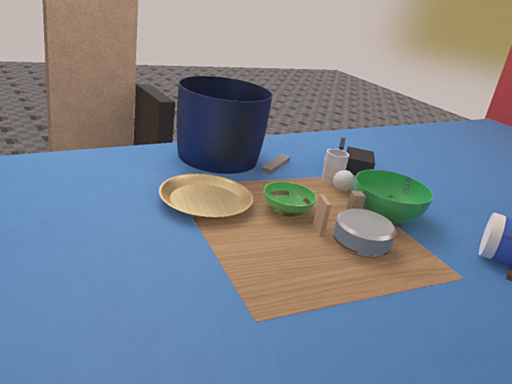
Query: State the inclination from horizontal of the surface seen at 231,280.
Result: roughly 5 deg
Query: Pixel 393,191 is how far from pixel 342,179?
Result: roughly 9.1 cm
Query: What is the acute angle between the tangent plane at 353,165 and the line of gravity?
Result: roughly 0 deg
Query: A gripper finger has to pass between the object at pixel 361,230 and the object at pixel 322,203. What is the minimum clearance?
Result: roughly 1.2 cm
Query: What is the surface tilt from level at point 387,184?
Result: roughly 71 deg
